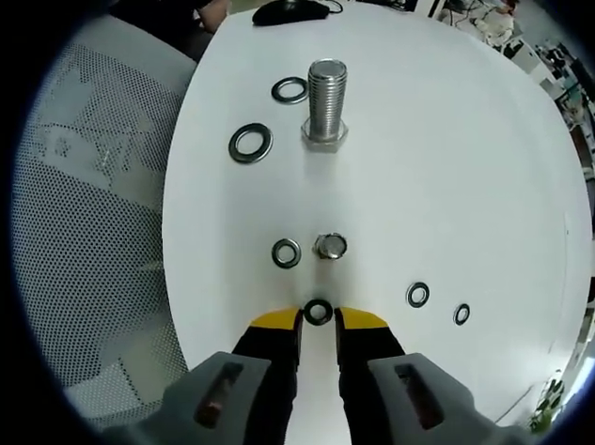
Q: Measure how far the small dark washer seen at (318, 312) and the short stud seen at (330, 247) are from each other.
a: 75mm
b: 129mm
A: a
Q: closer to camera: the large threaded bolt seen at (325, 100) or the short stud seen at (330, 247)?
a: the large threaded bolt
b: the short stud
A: b
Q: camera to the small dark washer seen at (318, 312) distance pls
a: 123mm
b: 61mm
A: a
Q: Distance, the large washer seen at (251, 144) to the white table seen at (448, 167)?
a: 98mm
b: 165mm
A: b
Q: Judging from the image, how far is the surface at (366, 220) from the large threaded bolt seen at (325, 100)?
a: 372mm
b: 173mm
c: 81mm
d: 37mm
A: c
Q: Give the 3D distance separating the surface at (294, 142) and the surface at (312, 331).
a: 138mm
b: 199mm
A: a
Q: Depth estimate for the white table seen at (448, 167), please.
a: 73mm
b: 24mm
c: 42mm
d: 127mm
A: d
